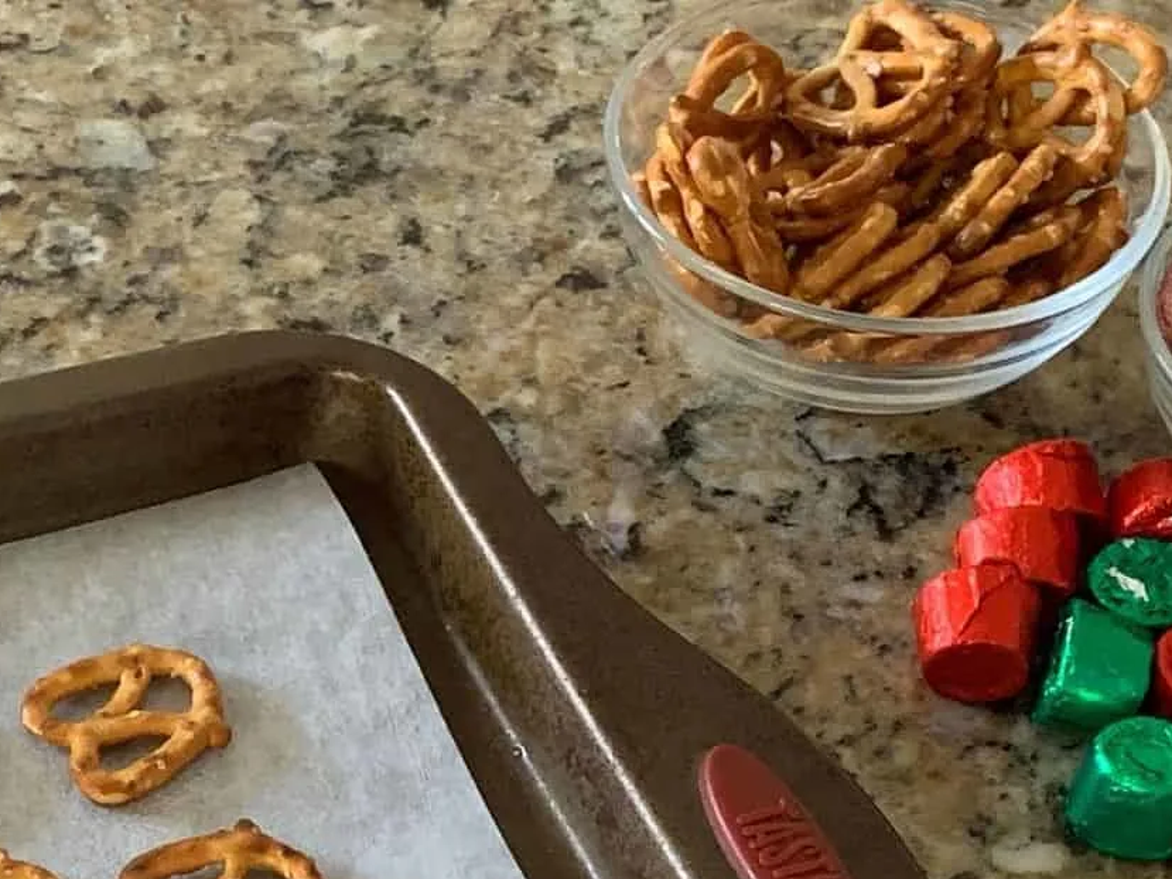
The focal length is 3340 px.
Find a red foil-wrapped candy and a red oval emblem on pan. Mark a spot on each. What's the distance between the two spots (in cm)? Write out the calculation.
Red foil-wrapped candy: pixel (976, 632), depth ≈ 67.8 cm
Red oval emblem on pan: pixel (789, 866), depth ≈ 63.2 cm
Gap in the image plane ≈ 6.3 cm
Depth gap = 67.8 − 63.2 = 4.6 cm
Distance = √(gap in the image plane² + depth gap²) = √(6.3² + 4.6²) = 7.8 cm
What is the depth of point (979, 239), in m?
0.713
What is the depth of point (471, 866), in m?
0.666
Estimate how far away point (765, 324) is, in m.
0.716
